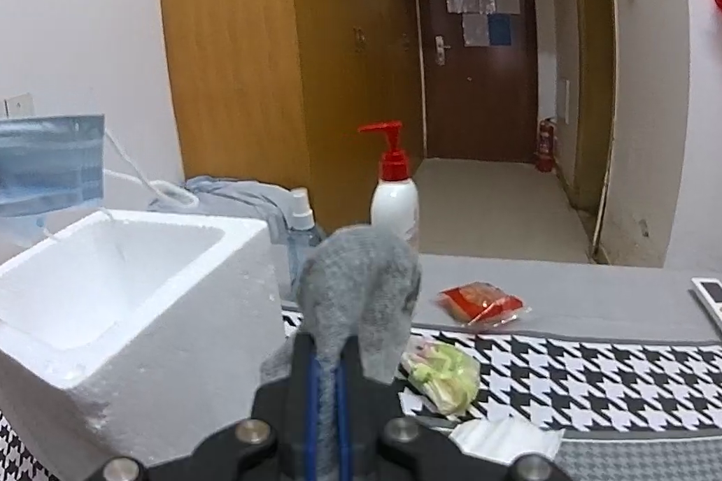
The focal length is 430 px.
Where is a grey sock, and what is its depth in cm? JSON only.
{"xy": [359, 300], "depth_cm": 12.3}
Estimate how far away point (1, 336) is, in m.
0.171
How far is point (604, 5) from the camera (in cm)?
189.4
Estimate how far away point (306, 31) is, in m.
1.429
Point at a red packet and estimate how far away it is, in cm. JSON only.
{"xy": [478, 303], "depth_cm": 41.2}
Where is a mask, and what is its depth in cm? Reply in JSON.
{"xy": [45, 163], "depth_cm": 18.0}
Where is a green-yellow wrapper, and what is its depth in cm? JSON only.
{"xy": [440, 370], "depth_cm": 32.6}
